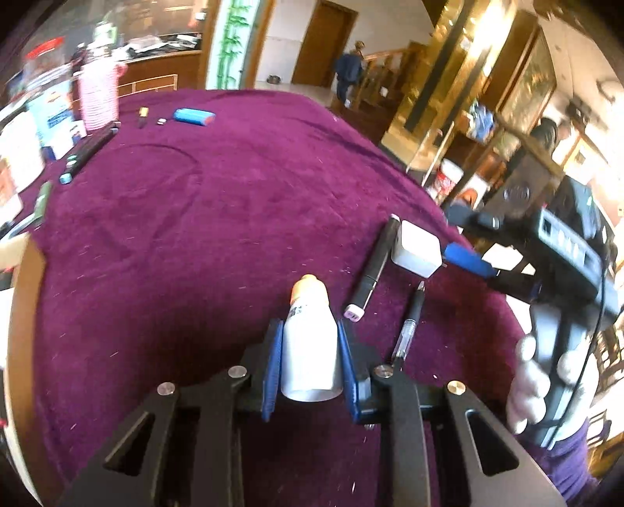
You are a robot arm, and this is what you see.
Check: the black marker located at <372, 269> nearer than 34cm to camera? Yes or no? Answer: yes
Give me the depth of the blue tube located at <194, 117>. (in cm) Answer: 31.5cm
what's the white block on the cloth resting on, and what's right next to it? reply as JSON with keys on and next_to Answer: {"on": "purple cloth", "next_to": "black marker"}
Depth check: is the purple cloth located at <195, 234> in front of the small white bottle located at <310, 343> from the camera's point of view? Yes or no? Answer: no
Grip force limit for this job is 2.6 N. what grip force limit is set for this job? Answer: 2.6 N
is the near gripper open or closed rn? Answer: partly open, jaws around a bottle
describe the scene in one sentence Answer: A wrist-camera view of a black gripper with blue fingertips around a small bottle over a purple cloth-covered table, with pens and other items scattered about and a gloved hand holding another gripper device on the right.
